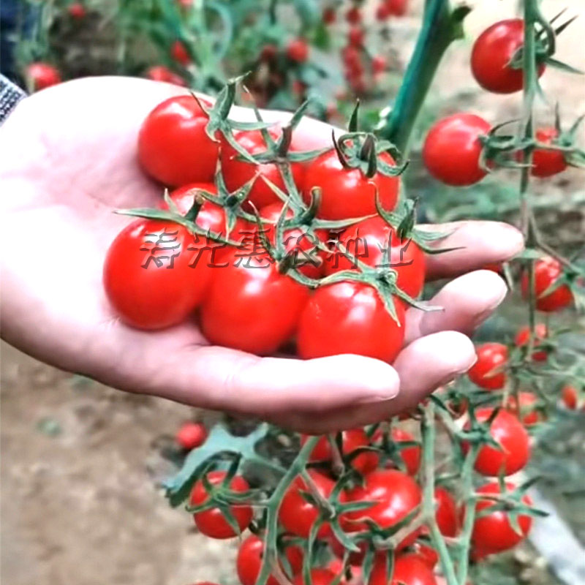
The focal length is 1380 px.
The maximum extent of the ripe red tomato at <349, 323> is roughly 1.1 in.
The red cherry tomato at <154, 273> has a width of 1.1 in.
